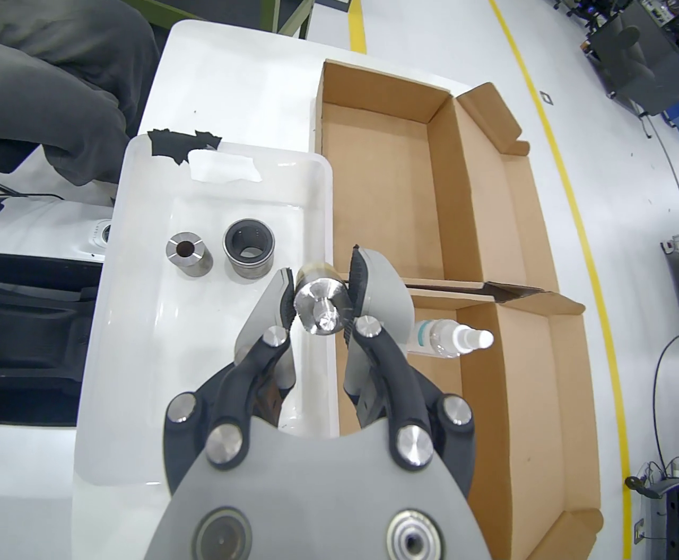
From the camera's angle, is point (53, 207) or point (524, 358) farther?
point (53, 207)

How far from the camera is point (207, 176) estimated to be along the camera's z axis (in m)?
0.291

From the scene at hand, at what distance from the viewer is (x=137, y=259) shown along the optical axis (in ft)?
0.929

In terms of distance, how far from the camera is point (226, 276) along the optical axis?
1.032 ft

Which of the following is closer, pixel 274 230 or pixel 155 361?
pixel 155 361

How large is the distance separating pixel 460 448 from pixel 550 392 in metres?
0.462

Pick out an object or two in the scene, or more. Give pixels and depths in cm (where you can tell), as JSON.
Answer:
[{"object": "small spray bottle", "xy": [451, 339], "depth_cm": 23.6}, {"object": "small silver bushing", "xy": [188, 256], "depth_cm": 27.7}, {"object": "silver metal cylinder", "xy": [318, 309], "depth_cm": 11.0}, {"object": "clear plastic tray", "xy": [324, 175]}]

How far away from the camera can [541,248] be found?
0.464 meters

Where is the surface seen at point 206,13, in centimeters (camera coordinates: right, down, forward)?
(-34.0, -69.4, 63.0)

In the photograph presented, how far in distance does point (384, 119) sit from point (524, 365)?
44.0 centimetres

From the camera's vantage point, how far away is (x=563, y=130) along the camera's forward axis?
68.11 inches

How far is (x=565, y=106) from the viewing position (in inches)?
72.90

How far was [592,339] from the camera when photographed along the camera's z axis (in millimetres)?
1284

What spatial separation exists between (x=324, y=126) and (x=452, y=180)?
0.218 meters

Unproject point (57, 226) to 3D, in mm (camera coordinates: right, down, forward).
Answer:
(-552, -88, 474)

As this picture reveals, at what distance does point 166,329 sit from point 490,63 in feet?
8.061

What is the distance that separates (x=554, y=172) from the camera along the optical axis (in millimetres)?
1546

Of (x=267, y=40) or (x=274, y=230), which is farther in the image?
(x=267, y=40)
